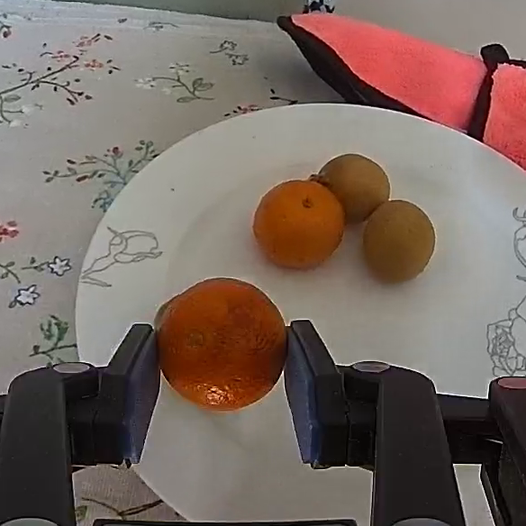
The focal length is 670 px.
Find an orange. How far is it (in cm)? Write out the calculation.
Location: (218, 337)
Edges: (218, 278), (224, 409)
Size in the image = √((224 − 218)² + (409 − 278)²) = 131 px
True size ≈ 3.0 cm
Depth = focal length × true size ÷ size in the image = 670 × 3.0 ÷ 131 = 15.3 cm
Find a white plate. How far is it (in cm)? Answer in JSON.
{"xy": [503, 280], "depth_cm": 25.2}
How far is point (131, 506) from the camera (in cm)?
19.0
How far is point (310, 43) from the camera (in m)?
0.32
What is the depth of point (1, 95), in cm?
33.0
